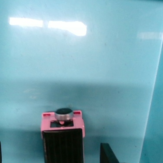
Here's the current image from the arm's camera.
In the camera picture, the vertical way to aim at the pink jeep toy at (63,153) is down.
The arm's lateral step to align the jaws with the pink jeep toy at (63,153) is 1.1 cm right.
